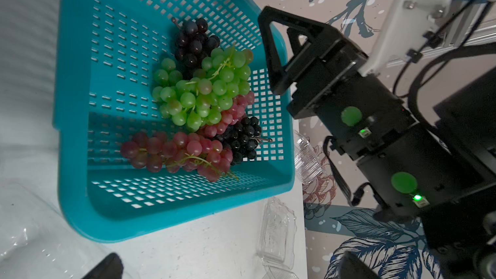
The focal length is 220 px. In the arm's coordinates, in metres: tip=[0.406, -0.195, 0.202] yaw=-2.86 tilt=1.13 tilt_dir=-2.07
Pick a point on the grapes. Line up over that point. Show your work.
Grapes: pixel (201, 94)
Going straight down, the gripper lands at: (124, 239)
Offset right in the picture ≈ 0.108 m
Offset up in the picture ≈ 0.139 m
Picture right, in the arm's axes = (cos(yaw), sin(yaw)) = (cos(-2.86), sin(-2.86)) = (-0.961, -0.278)
Picture up, in the arm's axes = (-sin(yaw), cos(yaw)) = (0.278, -0.961)
Move = offset right * picture right + offset up * picture up = 0.108 * (-0.961, -0.278) + 0.139 * (0.278, -0.961) = (-0.065, -0.164) m
Goal = tip + move = (0.406, -0.195) + (-0.065, -0.164) = (0.341, -0.359) m
Length of the move = sqrt((-0.065)^2 + (-0.164)^2) = 0.176 m
Lined up to begin with (within 0.02 m)? 0.176 >= 0.02, so no
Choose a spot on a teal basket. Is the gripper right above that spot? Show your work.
Teal basket: pixel (175, 219)
Going straight down, the gripper lands at: (124, 239)
Offset right in the picture ≈ 0.040 m
Offset up in the picture ≈ 0.008 m
Picture right, in the arm's axes = (cos(yaw), sin(yaw)) = (cos(-2.86), sin(-2.86)) = (-0.961, -0.278)
Picture up, in the arm's axes = (-sin(yaw), cos(yaw)) = (0.278, -0.961)
Move = offset right * picture right + offset up * picture up = 0.040 * (-0.961, -0.278) + 0.008 * (0.278, -0.961) = (-0.036, -0.019) m
Goal = tip + move = (0.406, -0.195) + (-0.036, -0.019) = (0.370, -0.214) m
Length of the move = sqrt((-0.036)^2 + (-0.019)^2) = 0.041 m
Lined up (within 0.02 m)? 0.041 >= 0.02, so no
